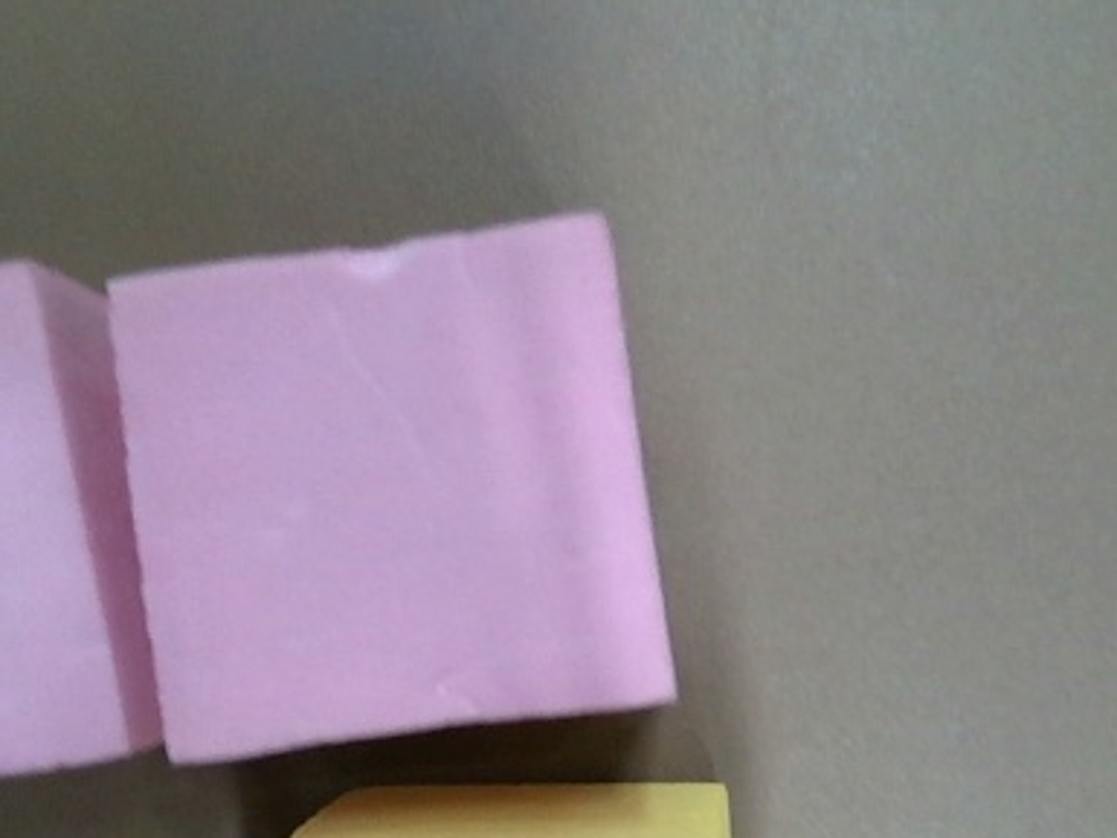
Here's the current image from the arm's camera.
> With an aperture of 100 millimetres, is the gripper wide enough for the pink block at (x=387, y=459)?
yes
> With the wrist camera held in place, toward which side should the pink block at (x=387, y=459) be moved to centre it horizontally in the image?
right
